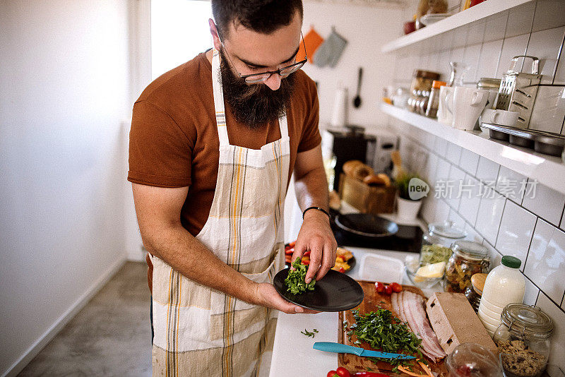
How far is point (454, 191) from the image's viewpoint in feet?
5.67

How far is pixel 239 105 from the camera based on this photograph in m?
1.09

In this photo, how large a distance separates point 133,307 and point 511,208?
7.95ft

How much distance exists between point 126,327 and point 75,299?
402mm

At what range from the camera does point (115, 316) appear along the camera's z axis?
2648 millimetres

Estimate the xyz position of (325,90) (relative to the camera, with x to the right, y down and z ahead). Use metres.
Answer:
(0.32, -0.75, 3.04)

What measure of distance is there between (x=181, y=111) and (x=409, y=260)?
1041 millimetres

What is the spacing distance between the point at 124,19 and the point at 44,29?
965 millimetres

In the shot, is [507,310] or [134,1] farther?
[134,1]

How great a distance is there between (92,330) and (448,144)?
2.31 m

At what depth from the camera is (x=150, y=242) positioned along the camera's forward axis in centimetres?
105

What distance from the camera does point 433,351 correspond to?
3.39 feet

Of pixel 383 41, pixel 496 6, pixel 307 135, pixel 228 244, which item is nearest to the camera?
pixel 496 6

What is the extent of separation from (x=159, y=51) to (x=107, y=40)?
0.42 m

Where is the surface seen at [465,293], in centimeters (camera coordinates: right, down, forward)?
(58, 33, 128)

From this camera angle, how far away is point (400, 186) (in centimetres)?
216

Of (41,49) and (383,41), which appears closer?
(41,49)

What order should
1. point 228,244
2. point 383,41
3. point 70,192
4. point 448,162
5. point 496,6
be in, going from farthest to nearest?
point 383,41
point 70,192
point 448,162
point 228,244
point 496,6

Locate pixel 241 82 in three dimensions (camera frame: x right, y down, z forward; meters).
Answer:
(-0.11, -0.28, 1.07)

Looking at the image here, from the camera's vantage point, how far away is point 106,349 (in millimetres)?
2332

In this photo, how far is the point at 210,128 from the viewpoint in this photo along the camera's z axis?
1054mm

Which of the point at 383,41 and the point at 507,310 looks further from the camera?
the point at 383,41

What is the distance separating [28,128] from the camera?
6.55 feet
